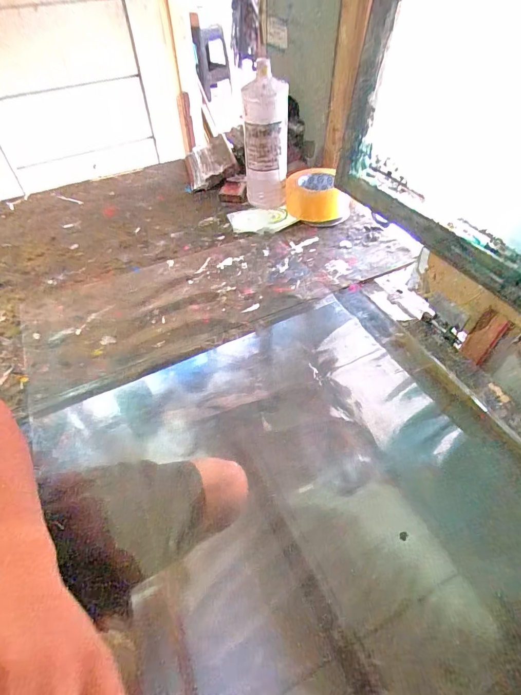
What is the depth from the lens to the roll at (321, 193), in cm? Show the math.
Opposite edges: (285, 197), (349, 197)
True size across the line of sight ≈ 12.7 cm
Apparent size = 349 - 285 = 64 px
Focal length ≈ 360 px
Depth = focal length · true size / apparent size = 360 · 12.7 / 64 = 71.4 cm
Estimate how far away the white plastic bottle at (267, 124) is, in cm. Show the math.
Opposite edges: (264, 56), (264, 209)
True size across the line of sight ≈ 28.5 cm
Apparent size = 209 - 56 = 153 px
Depth = focal length · true size / apparent size = 360 · 28.5 / 153 = 67.1 cm
